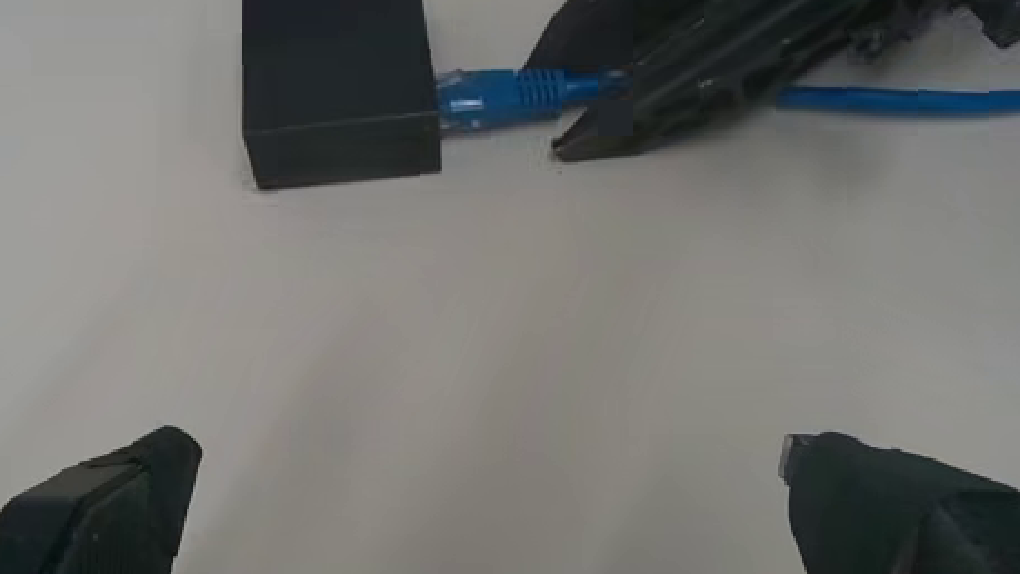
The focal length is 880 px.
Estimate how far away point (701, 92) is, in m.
0.189
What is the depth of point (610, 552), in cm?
15.9
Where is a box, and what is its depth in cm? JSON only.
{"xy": [341, 72], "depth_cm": 20.4}
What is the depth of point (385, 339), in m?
0.186
